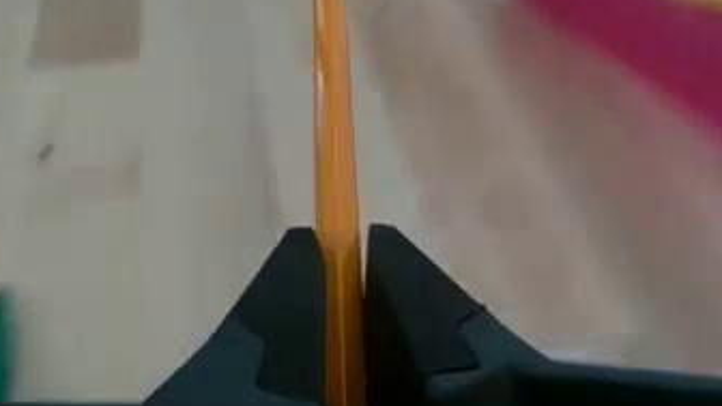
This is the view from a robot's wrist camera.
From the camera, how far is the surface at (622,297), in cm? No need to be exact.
21 cm
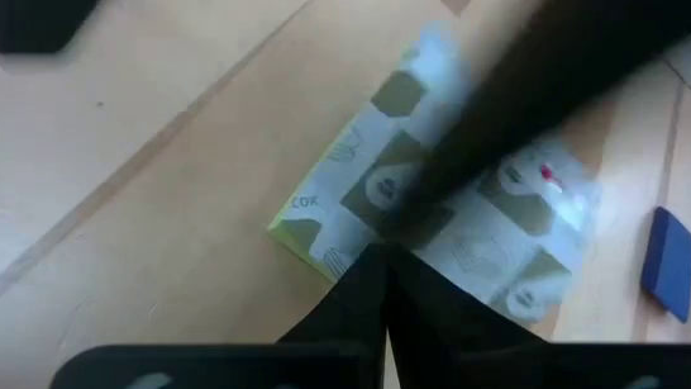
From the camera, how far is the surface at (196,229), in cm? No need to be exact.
9 cm
